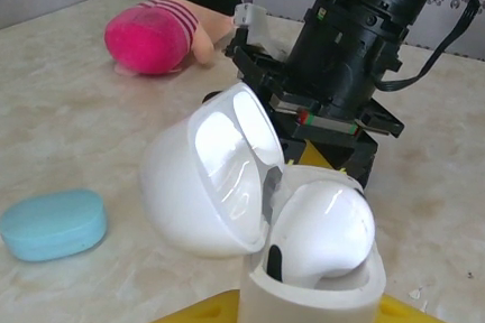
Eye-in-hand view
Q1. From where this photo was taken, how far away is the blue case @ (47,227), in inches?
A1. approx. 10 inches

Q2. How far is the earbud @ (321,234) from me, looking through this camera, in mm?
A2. approx. 63 millimeters

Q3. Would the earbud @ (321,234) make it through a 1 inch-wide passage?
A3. yes

